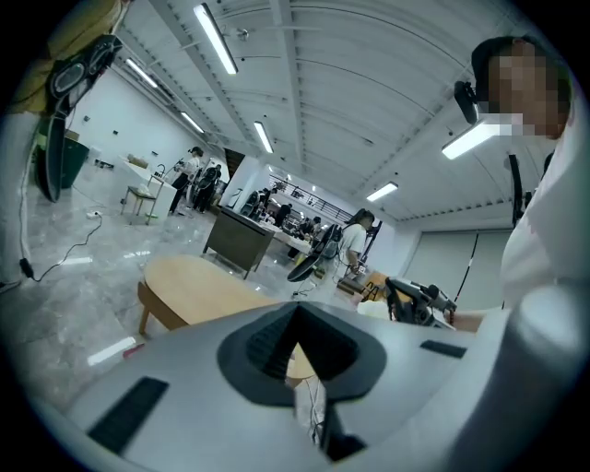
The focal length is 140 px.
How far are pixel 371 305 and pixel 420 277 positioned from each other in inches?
80.66

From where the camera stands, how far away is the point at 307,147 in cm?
307.9

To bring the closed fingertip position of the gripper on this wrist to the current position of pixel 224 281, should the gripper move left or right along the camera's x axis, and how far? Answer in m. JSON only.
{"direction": "left", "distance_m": 0.429}

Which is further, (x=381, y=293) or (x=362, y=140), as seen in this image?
(x=381, y=293)

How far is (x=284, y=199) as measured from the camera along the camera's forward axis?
4.190 metres

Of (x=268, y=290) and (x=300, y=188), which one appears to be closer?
(x=268, y=290)

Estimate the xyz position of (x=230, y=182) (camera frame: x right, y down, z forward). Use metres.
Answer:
(-2.053, -1.623, 4.080)

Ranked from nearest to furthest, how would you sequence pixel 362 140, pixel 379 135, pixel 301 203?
pixel 379 135 → pixel 362 140 → pixel 301 203

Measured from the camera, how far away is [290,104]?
1709mm

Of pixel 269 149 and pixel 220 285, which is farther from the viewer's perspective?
pixel 269 149

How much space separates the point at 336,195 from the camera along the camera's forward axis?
409.7cm

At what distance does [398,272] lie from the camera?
3221 millimetres

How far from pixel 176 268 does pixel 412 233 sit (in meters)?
4.818

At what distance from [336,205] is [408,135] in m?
2.872

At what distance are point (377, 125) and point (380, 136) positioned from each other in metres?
0.217

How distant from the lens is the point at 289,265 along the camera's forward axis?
3322 mm

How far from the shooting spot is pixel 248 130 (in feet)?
10.705

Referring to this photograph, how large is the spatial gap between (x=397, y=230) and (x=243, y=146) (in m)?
5.634

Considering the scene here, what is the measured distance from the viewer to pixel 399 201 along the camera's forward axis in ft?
10.312

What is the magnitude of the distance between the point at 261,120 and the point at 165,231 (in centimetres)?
299.0

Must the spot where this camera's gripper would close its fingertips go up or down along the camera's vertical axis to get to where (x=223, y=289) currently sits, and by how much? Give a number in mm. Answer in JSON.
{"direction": "down", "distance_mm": 251}

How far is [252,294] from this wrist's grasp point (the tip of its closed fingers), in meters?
0.803

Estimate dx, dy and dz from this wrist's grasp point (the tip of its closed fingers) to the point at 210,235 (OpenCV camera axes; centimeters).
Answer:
(-117.0, -3.0, 165.9)

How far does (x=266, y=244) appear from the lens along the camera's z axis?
2.006 metres

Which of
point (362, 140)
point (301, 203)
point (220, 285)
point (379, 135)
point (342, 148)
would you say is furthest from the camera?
point (301, 203)

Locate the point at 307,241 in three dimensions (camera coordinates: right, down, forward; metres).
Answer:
(0.323, 0.181, 3.480)

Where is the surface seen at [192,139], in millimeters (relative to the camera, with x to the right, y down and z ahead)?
(-3415, -3153, 3519)
